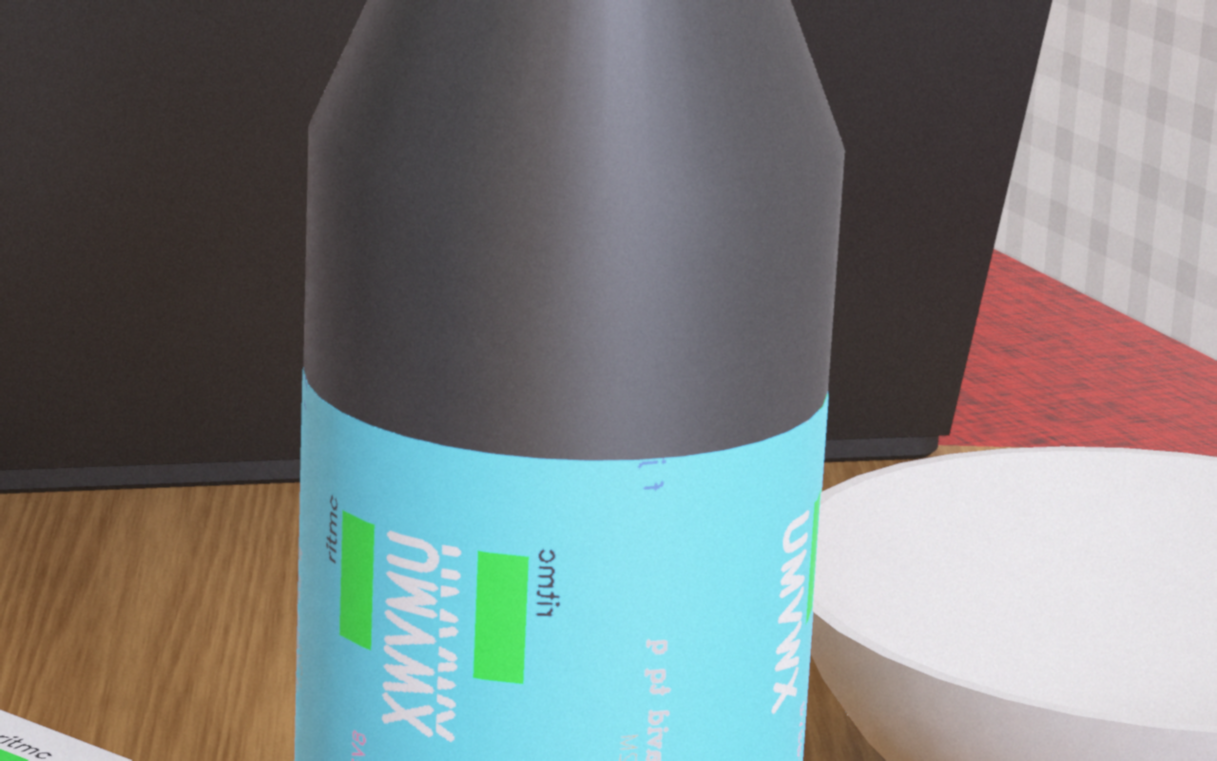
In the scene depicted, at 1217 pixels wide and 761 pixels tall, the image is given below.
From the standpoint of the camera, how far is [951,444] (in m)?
0.954

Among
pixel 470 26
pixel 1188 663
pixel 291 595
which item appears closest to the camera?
pixel 470 26

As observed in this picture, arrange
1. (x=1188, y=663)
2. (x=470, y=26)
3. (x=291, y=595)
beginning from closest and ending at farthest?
(x=470, y=26) → (x=1188, y=663) → (x=291, y=595)

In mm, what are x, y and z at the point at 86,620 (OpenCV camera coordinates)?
(-121, 56, 796)

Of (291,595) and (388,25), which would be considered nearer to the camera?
(388,25)

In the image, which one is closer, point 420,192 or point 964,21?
point 420,192

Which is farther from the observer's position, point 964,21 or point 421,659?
point 964,21

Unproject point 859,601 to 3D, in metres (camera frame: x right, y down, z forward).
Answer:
(0.054, 0.048, 0.743)

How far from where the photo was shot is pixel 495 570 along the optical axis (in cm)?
46.7

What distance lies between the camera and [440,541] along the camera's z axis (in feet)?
1.538

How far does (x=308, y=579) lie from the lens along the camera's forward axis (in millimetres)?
494

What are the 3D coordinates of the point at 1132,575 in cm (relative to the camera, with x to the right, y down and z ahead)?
(11.9, 4.4, 77.7)

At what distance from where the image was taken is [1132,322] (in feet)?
3.535

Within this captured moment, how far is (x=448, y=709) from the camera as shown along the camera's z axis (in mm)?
476

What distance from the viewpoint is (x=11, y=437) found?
2.832 feet

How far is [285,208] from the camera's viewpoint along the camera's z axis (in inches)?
33.00

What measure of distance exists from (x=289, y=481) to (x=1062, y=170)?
526 millimetres

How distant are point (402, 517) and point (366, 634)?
0.020 m

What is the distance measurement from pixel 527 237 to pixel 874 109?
416 millimetres

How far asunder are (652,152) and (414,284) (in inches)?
1.46

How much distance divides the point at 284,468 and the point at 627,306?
0.442m

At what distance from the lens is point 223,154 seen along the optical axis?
82.5cm

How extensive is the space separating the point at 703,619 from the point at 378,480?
0.049 meters
